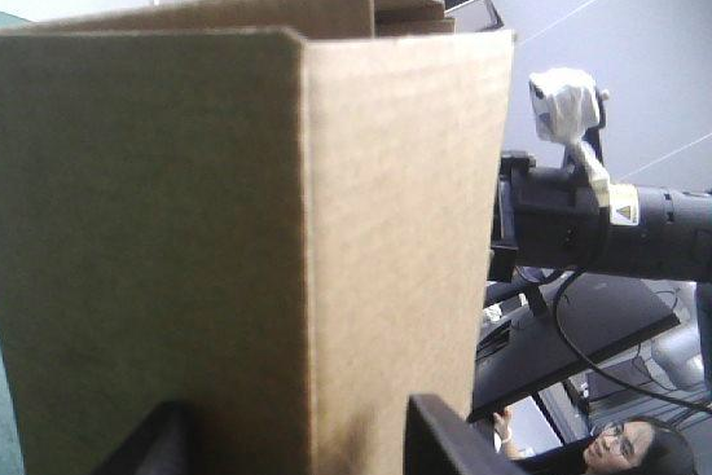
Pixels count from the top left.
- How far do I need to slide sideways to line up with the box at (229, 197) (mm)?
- Left: 11mm.
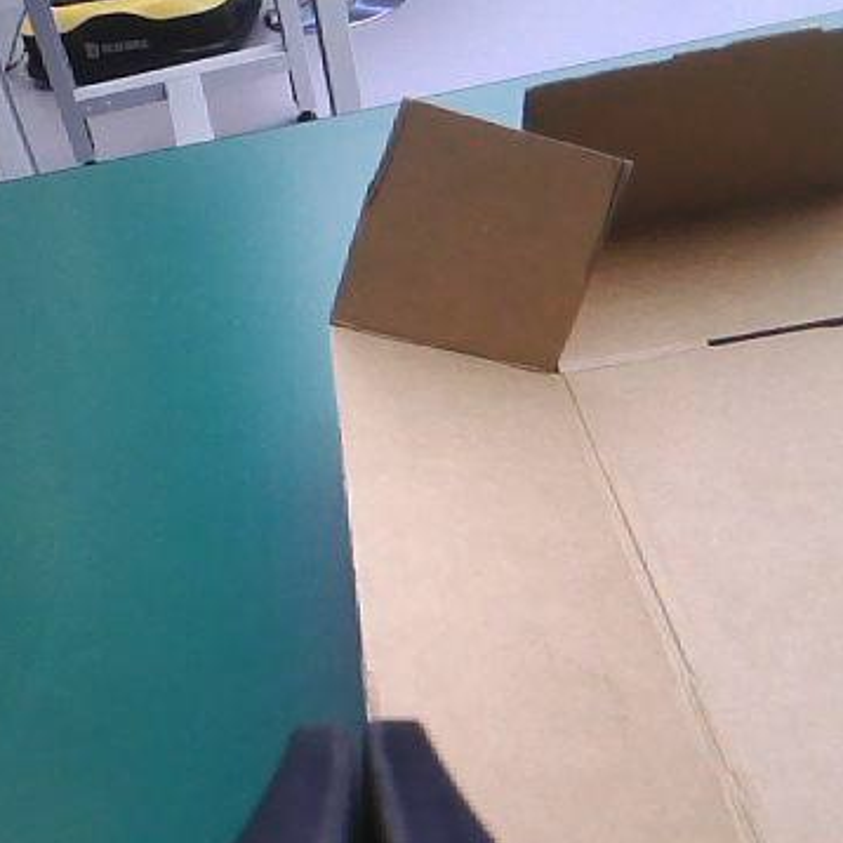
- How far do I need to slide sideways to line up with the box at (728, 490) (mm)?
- Right: 133mm.
